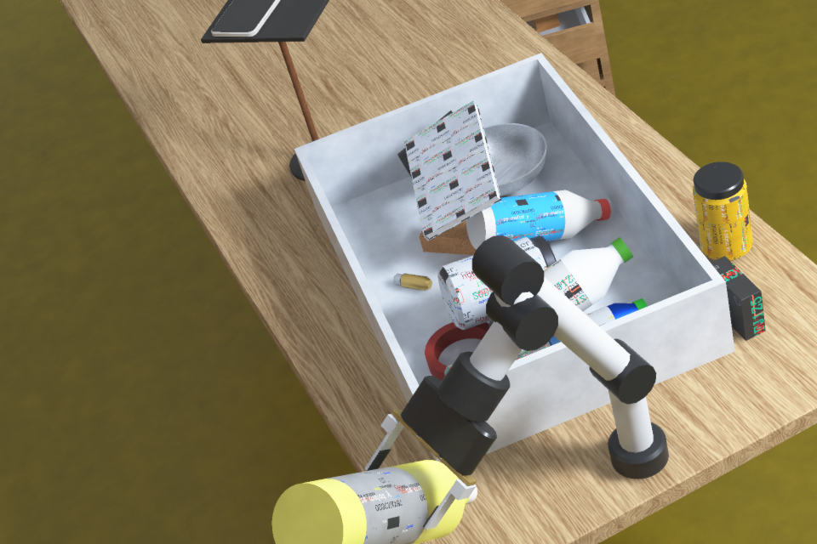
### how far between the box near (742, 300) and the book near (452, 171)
~45 centimetres

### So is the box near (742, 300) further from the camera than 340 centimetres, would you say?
Nope

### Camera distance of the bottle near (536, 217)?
~206 centimetres

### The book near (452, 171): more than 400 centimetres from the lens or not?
Nope

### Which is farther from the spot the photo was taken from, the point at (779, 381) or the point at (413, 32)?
The point at (413, 32)

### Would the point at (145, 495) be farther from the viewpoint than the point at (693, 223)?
Yep

